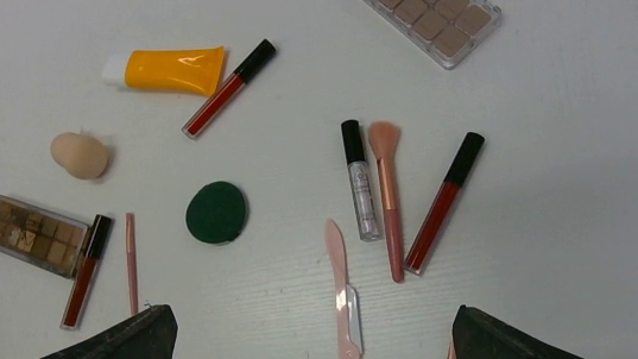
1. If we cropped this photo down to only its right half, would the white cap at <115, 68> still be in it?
no
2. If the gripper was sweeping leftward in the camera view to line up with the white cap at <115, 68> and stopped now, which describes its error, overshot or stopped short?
stopped short
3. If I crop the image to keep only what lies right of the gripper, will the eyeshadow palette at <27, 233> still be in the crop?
no
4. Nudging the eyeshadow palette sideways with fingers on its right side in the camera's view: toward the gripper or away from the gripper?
away from the gripper
